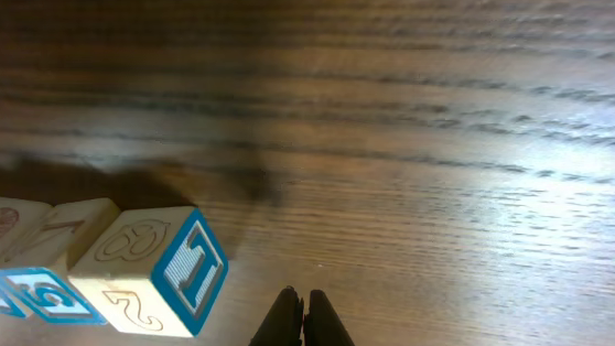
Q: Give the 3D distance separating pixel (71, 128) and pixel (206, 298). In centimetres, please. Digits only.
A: 6.6
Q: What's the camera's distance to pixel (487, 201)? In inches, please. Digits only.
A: 3.7
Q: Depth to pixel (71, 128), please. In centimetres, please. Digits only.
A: 10.7
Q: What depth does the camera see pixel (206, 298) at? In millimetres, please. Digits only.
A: 111
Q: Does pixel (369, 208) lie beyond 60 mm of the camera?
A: Yes
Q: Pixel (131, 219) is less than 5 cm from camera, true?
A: No
